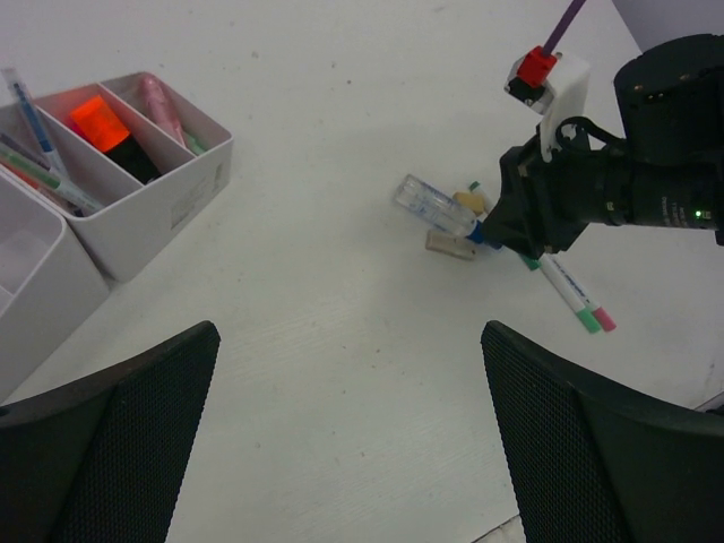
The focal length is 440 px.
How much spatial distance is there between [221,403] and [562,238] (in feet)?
1.04

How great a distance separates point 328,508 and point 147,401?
1.008ft

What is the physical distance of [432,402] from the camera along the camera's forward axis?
0.42 metres

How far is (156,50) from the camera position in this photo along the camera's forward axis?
0.45 metres

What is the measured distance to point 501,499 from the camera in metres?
0.41

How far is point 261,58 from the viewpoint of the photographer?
486 mm

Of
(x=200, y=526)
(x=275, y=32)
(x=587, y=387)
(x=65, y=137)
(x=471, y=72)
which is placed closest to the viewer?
(x=587, y=387)

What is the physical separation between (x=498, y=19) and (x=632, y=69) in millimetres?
445

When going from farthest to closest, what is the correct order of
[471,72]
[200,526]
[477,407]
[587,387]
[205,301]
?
[471,72]
[477,407]
[205,301]
[200,526]
[587,387]

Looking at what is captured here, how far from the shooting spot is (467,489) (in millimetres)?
405

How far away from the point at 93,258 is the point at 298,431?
21.0 centimetres

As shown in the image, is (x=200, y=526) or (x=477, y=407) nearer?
(x=200, y=526)

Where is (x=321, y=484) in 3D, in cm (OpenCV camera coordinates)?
(-4.0, 17.7, 37.0)

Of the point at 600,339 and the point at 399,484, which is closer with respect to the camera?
the point at 399,484

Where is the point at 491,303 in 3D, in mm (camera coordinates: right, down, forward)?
(132, 31, 476)

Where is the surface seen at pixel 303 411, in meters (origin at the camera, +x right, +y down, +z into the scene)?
(-0.057, 0.119, 0.384)

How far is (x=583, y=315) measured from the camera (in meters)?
0.50

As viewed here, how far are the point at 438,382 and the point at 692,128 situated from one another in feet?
0.94

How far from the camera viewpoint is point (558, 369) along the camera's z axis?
102 millimetres

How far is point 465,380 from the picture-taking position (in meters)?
0.44

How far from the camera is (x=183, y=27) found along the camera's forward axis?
1.538 feet

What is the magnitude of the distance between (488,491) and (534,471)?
34.9cm

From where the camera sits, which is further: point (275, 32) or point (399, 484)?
point (275, 32)
